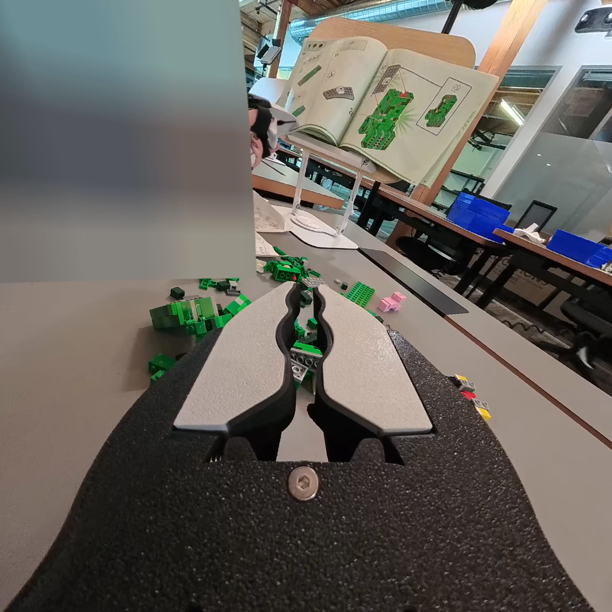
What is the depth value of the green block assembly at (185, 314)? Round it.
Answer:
18 centimetres
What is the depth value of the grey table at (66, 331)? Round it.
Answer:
18 centimetres
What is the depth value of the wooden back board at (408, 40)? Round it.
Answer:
45 centimetres
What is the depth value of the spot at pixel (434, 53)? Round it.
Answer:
43 centimetres
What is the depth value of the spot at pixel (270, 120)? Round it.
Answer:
44 centimetres
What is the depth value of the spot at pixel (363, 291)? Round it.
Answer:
40 centimetres
